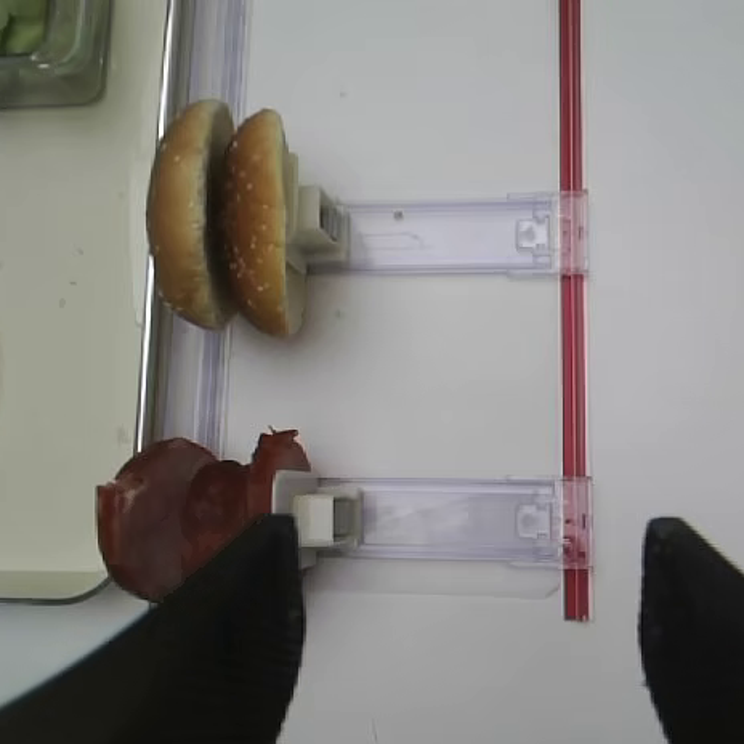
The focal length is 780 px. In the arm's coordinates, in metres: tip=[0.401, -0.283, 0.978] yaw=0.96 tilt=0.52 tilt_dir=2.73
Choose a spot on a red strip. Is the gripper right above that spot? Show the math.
Red strip: pixel (573, 284)
Going straight down, the gripper lands at: (527, 503)
Error right in the image: about 0.021 m
Error up in the image: about 0.098 m
Image right, in the arm's axes = (cos(yaw), sin(yaw)) = (cos(0.96), sin(0.96)) = (0.574, 0.819)
Image up, in the arm's axes = (-sin(yaw), cos(yaw)) = (-0.819, 0.574)
Move = error right * image right + error up * image up = 0.021 * (0.574, 0.819) + 0.098 * (-0.819, 0.574) = (-0.068, 0.073) m
New position = tip + move = (0.401, -0.283) + (-0.068, 0.073) = (0.333, -0.210) m
Distance to move = sqrt((-0.068)^2 + 0.073^2) = 0.100 m
Lined up (within 0.02 m)? 0.100 >= 0.02, so no
